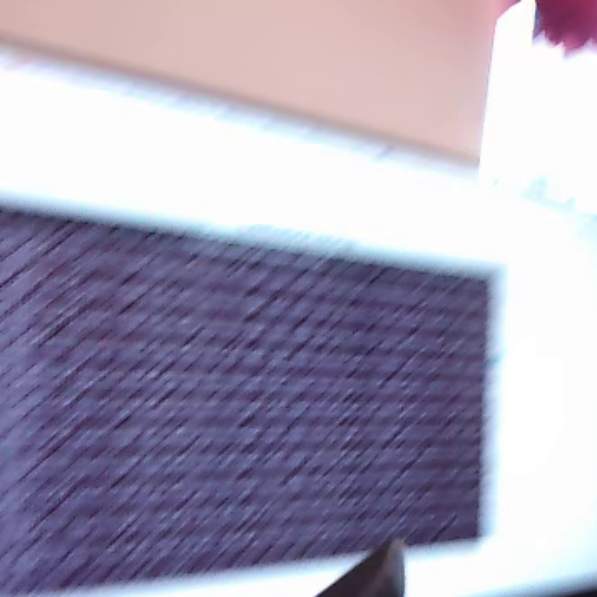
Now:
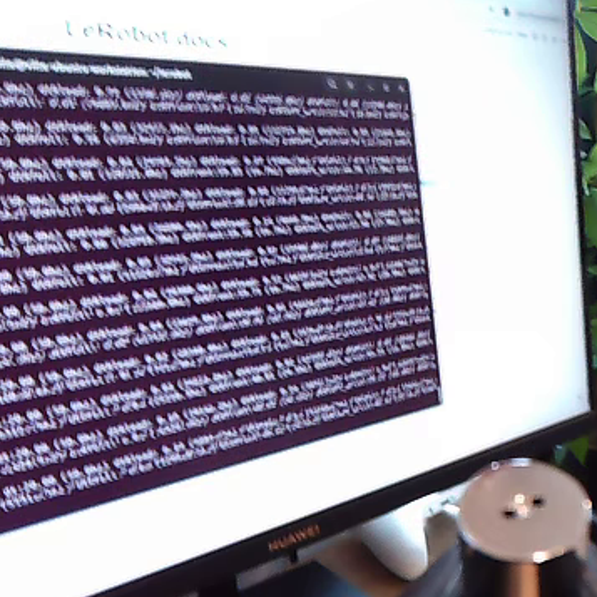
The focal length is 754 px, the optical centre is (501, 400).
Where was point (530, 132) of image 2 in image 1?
[595, 332]
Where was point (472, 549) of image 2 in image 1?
moved
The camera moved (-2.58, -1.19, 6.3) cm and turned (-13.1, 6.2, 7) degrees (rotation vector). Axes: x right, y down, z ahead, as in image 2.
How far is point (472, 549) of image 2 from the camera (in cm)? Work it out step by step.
In image 1: it moved, so can't triangulate
Depth ≈ 9.3 cm
